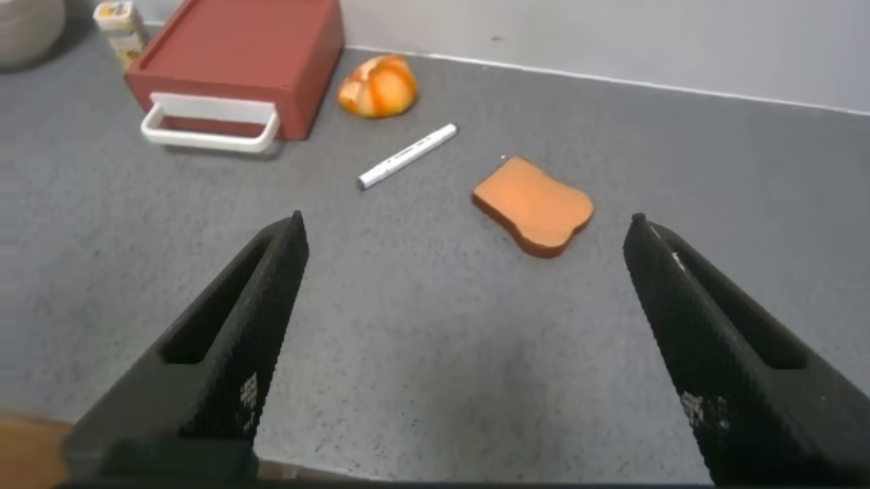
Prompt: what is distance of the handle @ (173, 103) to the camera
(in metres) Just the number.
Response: 0.513

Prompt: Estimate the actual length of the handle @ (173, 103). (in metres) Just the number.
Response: 0.154

